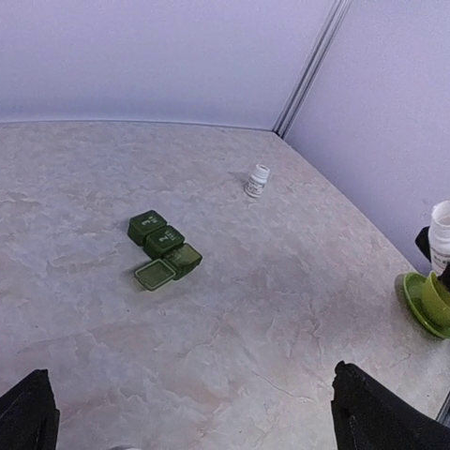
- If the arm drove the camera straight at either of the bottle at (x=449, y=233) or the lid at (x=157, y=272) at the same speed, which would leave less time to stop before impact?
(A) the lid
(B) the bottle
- B
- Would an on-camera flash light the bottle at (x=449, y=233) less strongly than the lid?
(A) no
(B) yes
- A
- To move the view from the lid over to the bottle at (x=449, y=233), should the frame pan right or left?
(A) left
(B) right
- B
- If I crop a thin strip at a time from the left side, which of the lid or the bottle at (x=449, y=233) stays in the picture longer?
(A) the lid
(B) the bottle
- B
